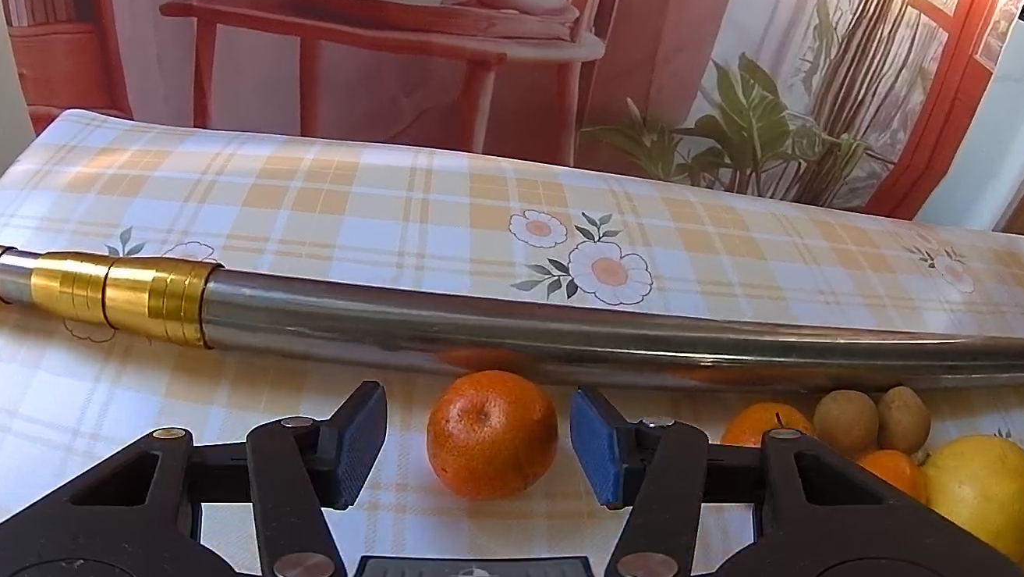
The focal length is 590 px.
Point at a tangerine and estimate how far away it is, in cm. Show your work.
Pixel: (492, 432)
Opposite edges: (426, 435), (558, 435)
Span in the image = 558 − 426 = 132 px
Physical span ≈ 3.7 cm
Distance = focal length × physical span / span in the image = 590 × 3.7 / 132 = 16.5 cm
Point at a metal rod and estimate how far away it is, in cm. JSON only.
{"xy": [206, 305], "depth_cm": 17.6}
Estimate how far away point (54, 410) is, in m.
0.16
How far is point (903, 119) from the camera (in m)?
0.53
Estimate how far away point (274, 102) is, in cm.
60.2
